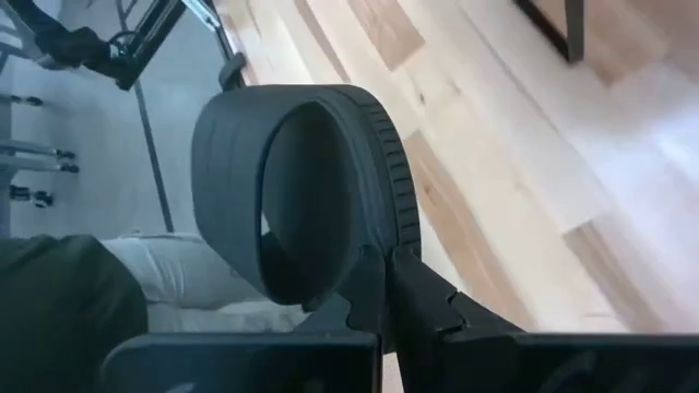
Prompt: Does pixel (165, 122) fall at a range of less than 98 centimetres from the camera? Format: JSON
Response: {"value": false}

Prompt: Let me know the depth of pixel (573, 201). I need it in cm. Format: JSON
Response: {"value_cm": 27.9}

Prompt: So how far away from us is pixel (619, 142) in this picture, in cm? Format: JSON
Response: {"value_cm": 26.7}

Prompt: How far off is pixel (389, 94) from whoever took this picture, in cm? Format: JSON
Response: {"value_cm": 38.4}

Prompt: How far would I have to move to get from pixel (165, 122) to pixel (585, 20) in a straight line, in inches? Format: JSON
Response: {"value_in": 93.4}

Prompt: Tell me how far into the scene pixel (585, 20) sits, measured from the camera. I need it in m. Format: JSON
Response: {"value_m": 0.288}

